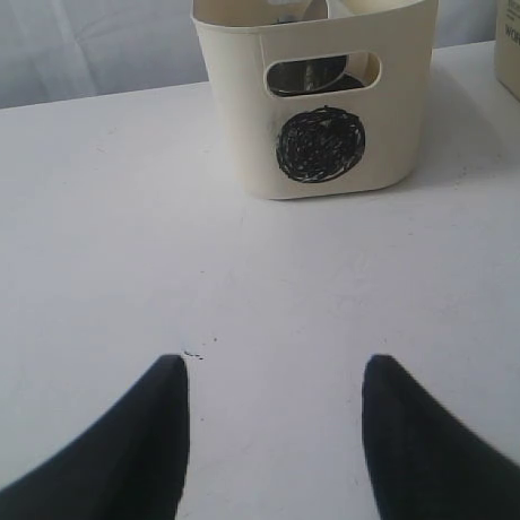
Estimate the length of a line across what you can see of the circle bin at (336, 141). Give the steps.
Physical size ≈ 14.3 cm
Edge pixels: (215, 99), (424, 99)
Apparent size = 424 - 215 = 209 px
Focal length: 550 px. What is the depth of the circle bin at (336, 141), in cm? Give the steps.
Distance = focal length * physical size / apparent size = 550 * 14.3 / 209 = 37.6 cm
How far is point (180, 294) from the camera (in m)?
0.365
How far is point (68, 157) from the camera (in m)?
0.556
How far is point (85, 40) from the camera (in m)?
0.663
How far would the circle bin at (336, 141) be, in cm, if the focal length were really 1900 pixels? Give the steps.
Distance = focal length * physical size / apparent size = 1900 * 14.3 / 209 = 130.0 cm
